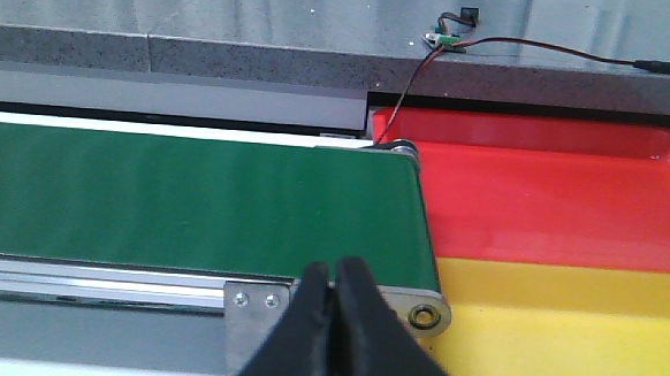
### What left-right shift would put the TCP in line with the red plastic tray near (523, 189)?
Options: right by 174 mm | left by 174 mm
right by 174 mm

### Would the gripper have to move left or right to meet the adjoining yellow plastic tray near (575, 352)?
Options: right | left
right

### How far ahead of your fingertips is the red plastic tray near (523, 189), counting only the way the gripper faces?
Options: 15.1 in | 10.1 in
15.1 in

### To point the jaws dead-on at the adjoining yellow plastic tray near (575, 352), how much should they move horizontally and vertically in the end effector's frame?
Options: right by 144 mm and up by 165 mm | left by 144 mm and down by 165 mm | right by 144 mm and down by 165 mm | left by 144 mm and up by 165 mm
right by 144 mm and down by 165 mm

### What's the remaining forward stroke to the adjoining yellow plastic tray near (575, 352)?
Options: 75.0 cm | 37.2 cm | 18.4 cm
18.4 cm

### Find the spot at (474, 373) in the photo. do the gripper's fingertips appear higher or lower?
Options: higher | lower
higher

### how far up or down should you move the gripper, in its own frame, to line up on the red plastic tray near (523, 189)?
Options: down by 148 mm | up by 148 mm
down by 148 mm

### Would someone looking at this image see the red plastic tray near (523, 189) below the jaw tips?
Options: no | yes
no

